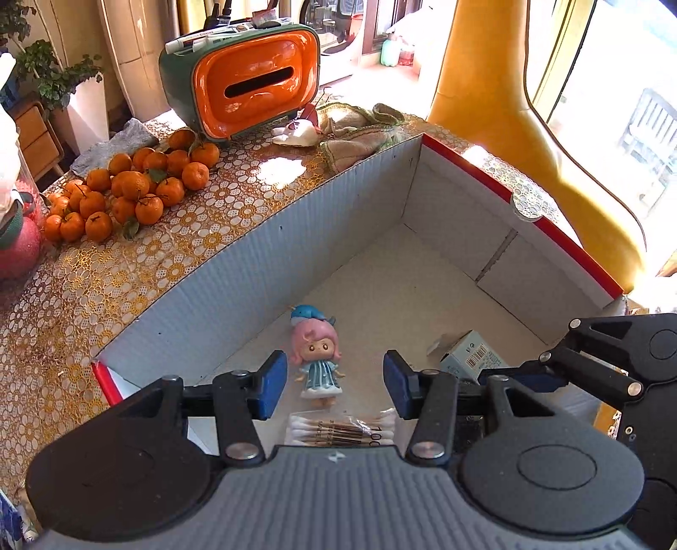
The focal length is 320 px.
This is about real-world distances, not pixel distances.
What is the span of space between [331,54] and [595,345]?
1.801 meters

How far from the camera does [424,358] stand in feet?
0.801

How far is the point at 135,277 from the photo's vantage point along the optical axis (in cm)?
27.2

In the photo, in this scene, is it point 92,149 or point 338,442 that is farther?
point 92,149

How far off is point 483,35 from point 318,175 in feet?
1.368

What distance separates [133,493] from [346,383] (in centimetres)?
20.0

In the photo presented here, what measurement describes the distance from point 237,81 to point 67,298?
316 millimetres

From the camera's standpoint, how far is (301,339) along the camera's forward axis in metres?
0.217

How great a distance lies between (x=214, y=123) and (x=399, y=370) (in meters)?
0.359

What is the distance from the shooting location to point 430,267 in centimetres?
29.0

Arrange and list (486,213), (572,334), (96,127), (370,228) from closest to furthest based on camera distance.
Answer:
1. (572,334)
2. (486,213)
3. (370,228)
4. (96,127)

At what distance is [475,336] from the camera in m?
0.223

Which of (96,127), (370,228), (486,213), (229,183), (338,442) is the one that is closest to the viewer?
(338,442)

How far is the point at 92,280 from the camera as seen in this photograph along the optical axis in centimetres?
26.7

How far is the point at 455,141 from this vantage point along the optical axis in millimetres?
415

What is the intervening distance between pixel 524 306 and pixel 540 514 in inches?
9.99

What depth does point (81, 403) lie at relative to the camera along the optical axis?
20.2cm

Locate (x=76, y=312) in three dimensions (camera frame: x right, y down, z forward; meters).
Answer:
(-0.268, 0.031, 0.246)

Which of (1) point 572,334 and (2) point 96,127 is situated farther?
(2) point 96,127

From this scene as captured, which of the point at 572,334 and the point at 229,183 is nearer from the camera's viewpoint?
the point at 572,334

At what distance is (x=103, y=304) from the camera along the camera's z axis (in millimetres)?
254

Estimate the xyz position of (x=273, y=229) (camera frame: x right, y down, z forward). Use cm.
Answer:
(-3.6, -3.1, 17.9)

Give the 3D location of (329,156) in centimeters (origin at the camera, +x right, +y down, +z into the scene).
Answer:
(-0.7, -14.3, 34.0)
